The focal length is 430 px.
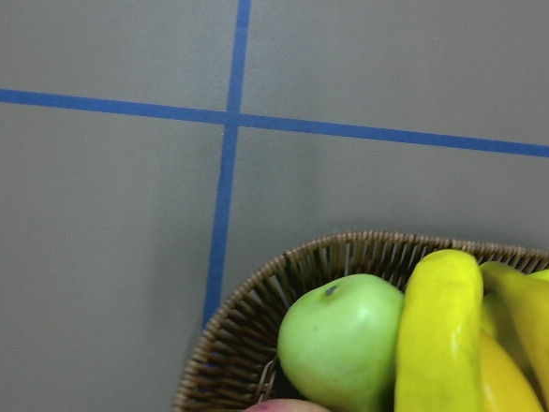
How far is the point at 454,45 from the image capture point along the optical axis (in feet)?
1.188

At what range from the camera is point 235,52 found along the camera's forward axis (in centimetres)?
33.7

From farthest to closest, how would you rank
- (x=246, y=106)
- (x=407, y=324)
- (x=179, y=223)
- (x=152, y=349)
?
1. (x=246, y=106)
2. (x=179, y=223)
3. (x=152, y=349)
4. (x=407, y=324)

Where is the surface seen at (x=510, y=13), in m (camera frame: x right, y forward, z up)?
(0.209, 0.379, 0.171)

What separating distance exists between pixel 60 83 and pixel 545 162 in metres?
0.375

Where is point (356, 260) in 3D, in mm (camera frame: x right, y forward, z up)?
(51, 266, -34)

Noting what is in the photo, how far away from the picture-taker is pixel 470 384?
0.552 ft

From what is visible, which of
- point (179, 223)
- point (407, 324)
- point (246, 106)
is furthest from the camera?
point (246, 106)

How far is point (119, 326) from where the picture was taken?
27.1cm

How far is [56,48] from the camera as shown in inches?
12.65

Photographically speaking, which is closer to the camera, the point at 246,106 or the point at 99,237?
the point at 99,237

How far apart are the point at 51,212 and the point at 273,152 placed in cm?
15.5

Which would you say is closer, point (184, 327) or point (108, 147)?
point (184, 327)

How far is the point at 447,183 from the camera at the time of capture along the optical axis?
325mm

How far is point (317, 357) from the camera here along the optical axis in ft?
0.689

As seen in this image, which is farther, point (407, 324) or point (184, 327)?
point (184, 327)

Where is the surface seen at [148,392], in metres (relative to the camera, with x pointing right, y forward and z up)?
(-0.076, 0.262, -0.113)

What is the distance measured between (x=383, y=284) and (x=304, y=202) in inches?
3.72

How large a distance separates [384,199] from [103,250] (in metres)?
0.198

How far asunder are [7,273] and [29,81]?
137 mm

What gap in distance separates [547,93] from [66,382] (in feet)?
1.373

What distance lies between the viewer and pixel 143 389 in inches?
10.32

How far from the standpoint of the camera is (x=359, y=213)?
311mm
